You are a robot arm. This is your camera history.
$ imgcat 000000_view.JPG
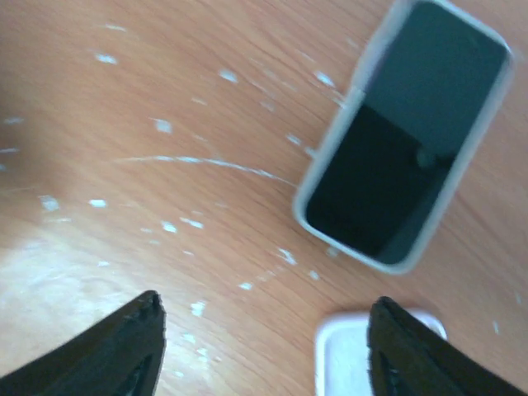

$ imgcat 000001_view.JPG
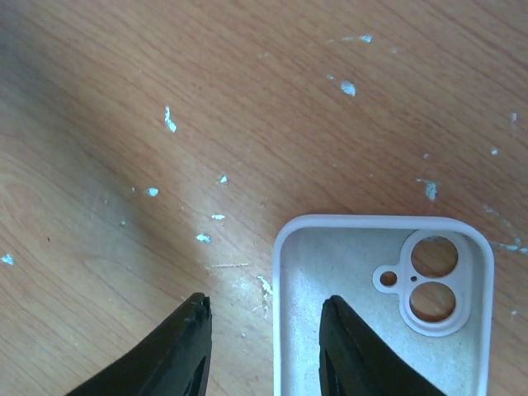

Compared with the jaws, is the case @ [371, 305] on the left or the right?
Right
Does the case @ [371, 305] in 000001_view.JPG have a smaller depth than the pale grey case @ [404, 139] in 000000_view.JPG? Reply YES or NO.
YES
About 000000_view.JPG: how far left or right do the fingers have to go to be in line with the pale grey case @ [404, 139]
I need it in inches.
Right 3.0 inches
